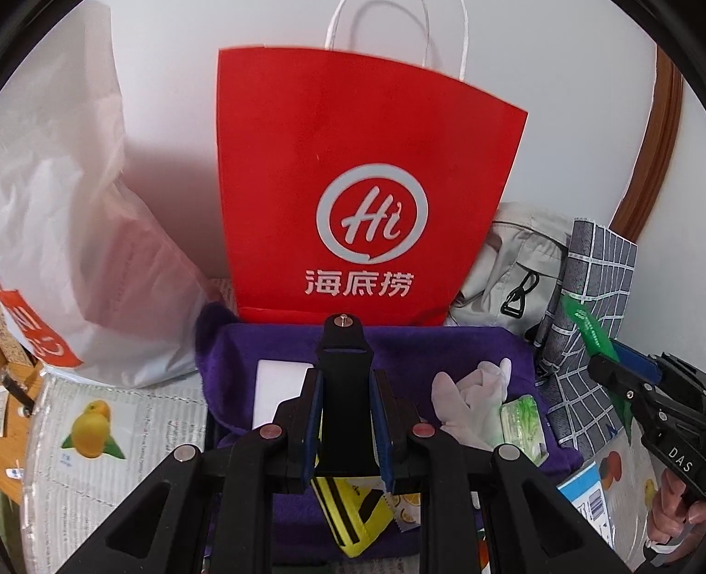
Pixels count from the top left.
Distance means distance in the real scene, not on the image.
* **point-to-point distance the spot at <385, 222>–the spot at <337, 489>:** 188 millimeters.
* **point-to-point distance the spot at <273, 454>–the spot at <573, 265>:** 326 millimeters.
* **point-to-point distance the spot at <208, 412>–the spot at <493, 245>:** 325 millimeters.
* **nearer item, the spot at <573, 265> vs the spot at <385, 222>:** The spot at <385, 222>.
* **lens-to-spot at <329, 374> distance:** 122 millimeters.
